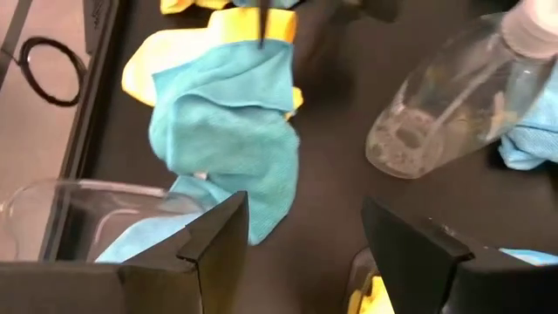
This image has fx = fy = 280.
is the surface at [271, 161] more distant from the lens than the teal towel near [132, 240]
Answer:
yep
